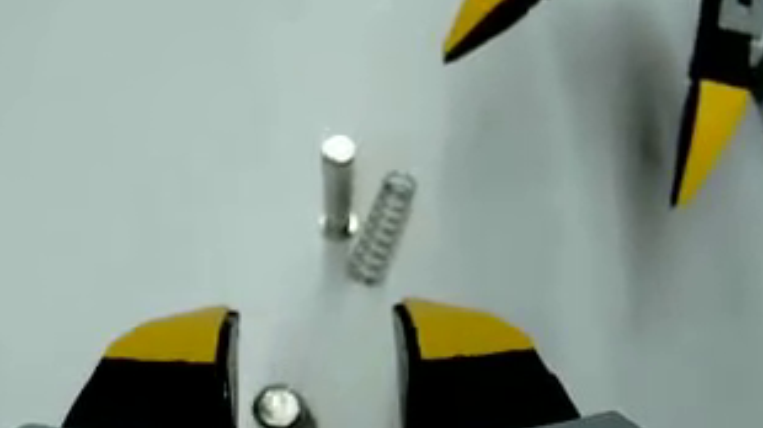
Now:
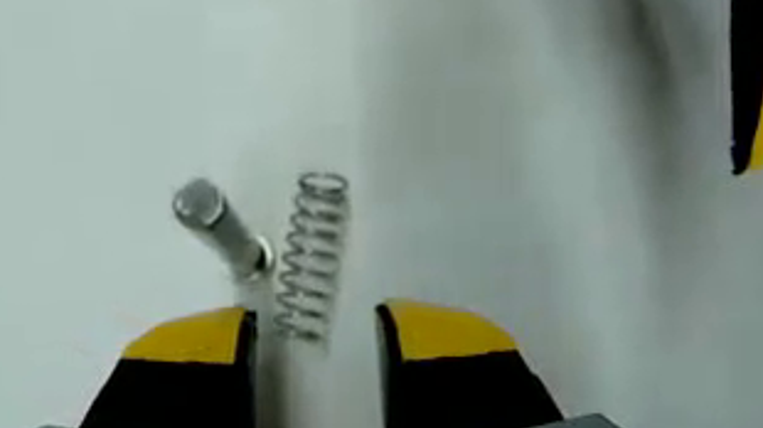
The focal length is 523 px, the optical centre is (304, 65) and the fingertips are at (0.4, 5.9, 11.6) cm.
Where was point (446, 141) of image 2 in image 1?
[486, 174]
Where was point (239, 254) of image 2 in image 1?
[340, 209]
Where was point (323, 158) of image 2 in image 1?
[400, 170]
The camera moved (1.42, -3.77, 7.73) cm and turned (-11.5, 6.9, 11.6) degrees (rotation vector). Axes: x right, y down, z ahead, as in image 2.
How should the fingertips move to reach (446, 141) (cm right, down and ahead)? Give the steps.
Same point in image 1: (486, 174)
Lens distortion: small
With the camera's turn undone = (486, 174) rotated by (11.5, -6.9, -11.6) degrees = (423, 36)
Disparity in y = 36 − 141 = -105 px
Pixels from centre = 36 − 65 = -29 px
Depth = (focal length × move down − pixels from centre × move ahead) / disparity = (523 × (-3.77) − (-29) × 7.73) / (-105) = (-1971.71 − (-224.17)) / (-105) = -1747.54 / (-105) = 16.6 cm
Right of the camera ≈ 4.7 cm
Down from the camera ≈ 2.5 cm
Offset = (right, down, depth) − fingertips = (4.7, 2.5, 16.6) − (0.4, 5.9, 11.6) = (4.3, -3.4, 5.0) cm
Between the fingers? no
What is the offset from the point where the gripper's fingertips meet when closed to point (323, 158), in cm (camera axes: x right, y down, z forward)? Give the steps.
Same point in image 1: (400, 170)
Lens distortion: small
With the camera's turn undone = (400, 170) rotated by (11.5, -6.9, -11.6) degrees = (343, 49)
Disparity in y = 49 − 158 = -109 px
Pixels from centre = 49 − 65 = -16 px
Depth = (focal length × move down − pixels from centre × move ahead) / disparity = (523 × (-3.77) − (-16) × 7.73) / (-109) = (-1971.71 − (-123.68)) / (-109) = -1848.03 / (-109) = 17.0 cm
Right of the camera = (x − centre x) × depth / focal length = (323 − 304) × 17.0 / 523 = 0.6 cm
Down from the camera = (y − centre y) × depth / focal length = (158 − 65) × 17.0 / 523 = 3.0 cm
Offset = (right, down, depth) − fingertips = (0.6, 3.0, 17.0) − (0.4, 5.9, 11.6) = (0.2, -2.9, 5.4) cm
Between the fingers? no
